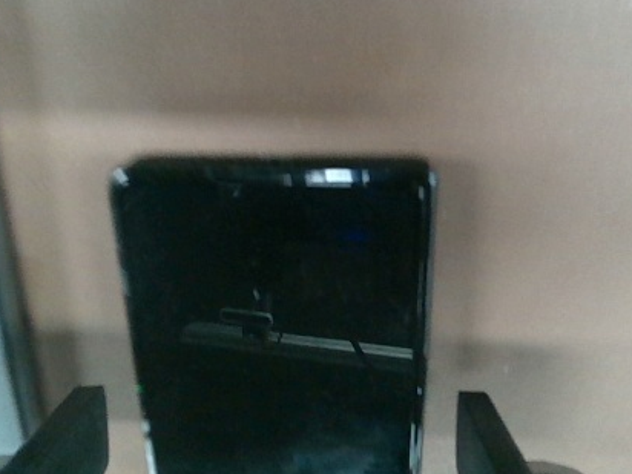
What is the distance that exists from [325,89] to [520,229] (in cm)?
5.5

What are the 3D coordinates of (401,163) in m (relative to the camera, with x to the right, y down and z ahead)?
(0.019, -0.016, 0.129)

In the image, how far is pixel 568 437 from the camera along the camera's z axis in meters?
0.161

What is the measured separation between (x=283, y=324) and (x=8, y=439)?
8.7 cm

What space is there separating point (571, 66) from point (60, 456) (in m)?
0.134

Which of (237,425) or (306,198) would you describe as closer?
(306,198)

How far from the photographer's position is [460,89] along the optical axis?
12.3 cm

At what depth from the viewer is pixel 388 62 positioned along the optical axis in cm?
12.2

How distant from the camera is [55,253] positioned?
0.488 ft

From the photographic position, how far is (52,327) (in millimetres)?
158

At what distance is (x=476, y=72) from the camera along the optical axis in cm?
12.1

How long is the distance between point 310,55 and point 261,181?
29 millimetres

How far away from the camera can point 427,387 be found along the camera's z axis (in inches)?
6.23

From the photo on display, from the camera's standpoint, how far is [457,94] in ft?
0.406

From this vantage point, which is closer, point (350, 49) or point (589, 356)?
point (350, 49)

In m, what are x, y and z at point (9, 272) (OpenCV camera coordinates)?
(-0.076, 0.009, 0.150)

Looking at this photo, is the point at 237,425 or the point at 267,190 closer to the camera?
the point at 267,190

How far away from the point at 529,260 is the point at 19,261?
0.411 ft

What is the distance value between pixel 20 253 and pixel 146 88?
5.6 cm

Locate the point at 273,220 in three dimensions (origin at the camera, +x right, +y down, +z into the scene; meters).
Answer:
(-0.009, -0.004, 0.129)

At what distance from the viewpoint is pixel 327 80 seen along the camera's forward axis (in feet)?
0.409
